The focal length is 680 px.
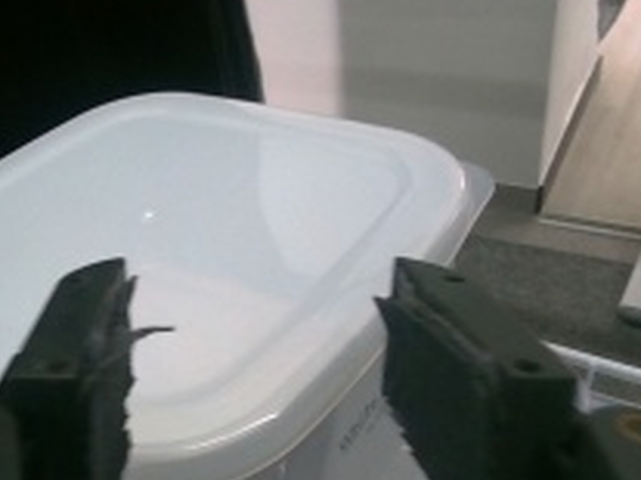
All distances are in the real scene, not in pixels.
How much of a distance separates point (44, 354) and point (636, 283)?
1.564 m

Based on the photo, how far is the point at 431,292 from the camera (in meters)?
0.102

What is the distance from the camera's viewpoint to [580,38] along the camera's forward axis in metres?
1.730

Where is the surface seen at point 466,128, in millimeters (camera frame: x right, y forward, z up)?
(334, 1698, 263)

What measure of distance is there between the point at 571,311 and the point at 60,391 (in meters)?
1.530

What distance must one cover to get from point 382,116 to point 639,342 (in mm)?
773

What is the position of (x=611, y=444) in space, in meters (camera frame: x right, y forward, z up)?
(0.029, 0.074, -0.021)

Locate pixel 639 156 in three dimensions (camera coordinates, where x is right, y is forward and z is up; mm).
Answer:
(800, 1898, 210)

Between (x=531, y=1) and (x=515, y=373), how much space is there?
59.35 inches

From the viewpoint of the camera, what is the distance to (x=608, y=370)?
0.705 feet

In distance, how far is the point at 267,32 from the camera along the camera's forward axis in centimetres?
173.8

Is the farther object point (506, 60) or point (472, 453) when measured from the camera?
point (506, 60)

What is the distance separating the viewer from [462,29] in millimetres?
1546

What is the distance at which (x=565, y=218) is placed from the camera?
5.663 ft

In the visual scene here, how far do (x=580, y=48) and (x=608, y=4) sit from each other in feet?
2.024

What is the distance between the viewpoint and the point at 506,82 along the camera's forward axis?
5.184 feet

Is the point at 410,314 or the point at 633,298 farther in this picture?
the point at 633,298

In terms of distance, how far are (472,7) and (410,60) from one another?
18.4 centimetres

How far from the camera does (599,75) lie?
89.51 inches

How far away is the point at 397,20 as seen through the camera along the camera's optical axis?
5.226ft
